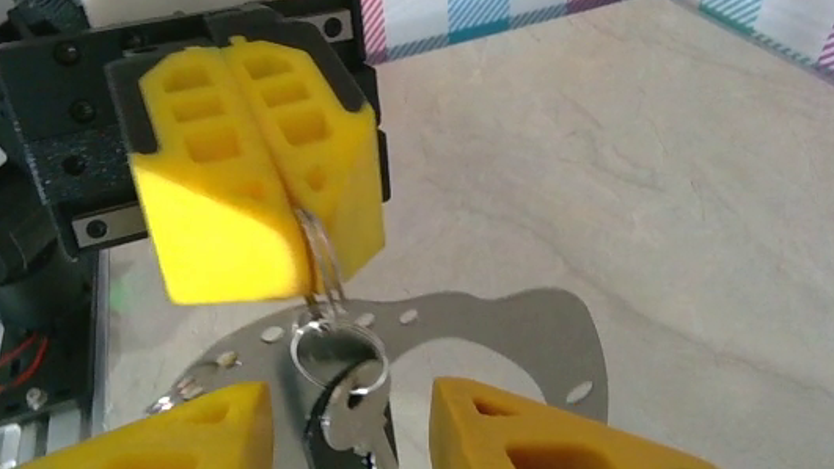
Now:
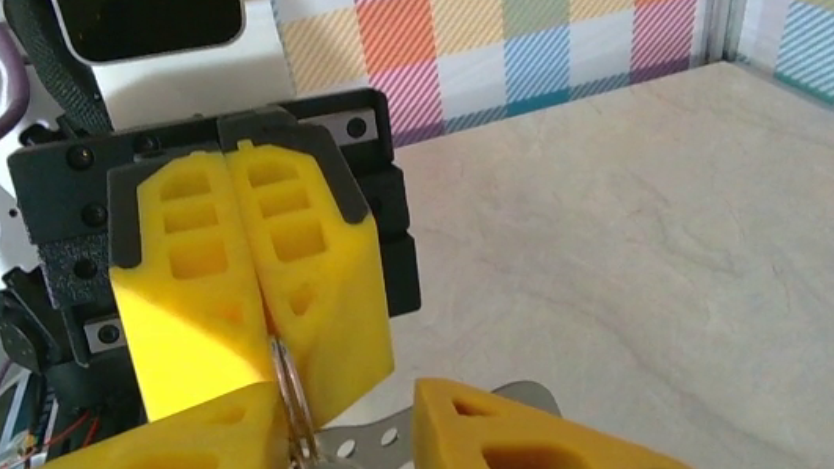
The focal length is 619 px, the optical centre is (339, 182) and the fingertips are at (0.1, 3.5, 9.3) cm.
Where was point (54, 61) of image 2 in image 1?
out of view
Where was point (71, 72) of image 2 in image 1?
out of view
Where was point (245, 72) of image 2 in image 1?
out of view
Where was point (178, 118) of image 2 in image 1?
[158, 15]
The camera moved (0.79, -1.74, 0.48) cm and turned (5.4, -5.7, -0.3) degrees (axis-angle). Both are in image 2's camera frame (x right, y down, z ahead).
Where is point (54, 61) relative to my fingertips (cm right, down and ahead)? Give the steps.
Same point in image 1: out of view, so can't triangulate
Depth by eye ≈ 20.7 cm
Right of the camera = (x - centre x) · depth / focal length = (54 - 339) · 20.7 / 619 = -9.5 cm
Down from the camera = (y - centre y) · depth / focal length = (61 - 182) · 20.7 / 619 = -4.0 cm
Offset = (right, down, depth) - fingertips = (-9.5, -4.0, 20.7) - (0.1, 3.5, 9.3) = (-9.6, -7.5, 11.4) cm
Between the fingers? no
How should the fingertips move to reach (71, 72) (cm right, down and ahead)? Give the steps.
Same point in image 1: out of view, so can't triangulate
Depth by eye ≈ 20.4 cm
Right of the camera = (x - centre x) · depth / focal length = (71 - 339) · 20.4 / 619 = -8.8 cm
Down from the camera = (y - centre y) · depth / focal length = (72 - 182) · 20.4 / 619 = -3.6 cm
Offset = (right, down, depth) - fingertips = (-8.8, -3.6, 20.4) - (0.1, 3.5, 9.3) = (-8.9, -7.1, 11.1) cm
Between the fingers? no
